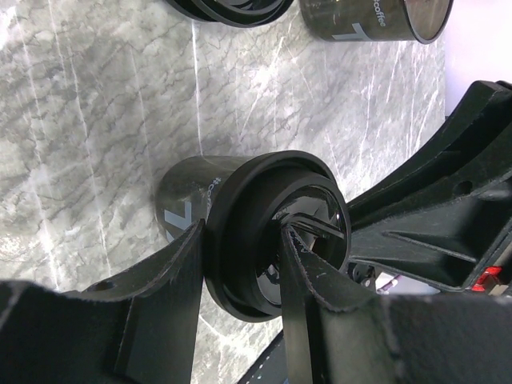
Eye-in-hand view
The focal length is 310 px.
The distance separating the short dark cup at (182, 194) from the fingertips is five centimetres.
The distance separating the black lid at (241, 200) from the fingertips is two centimetres.
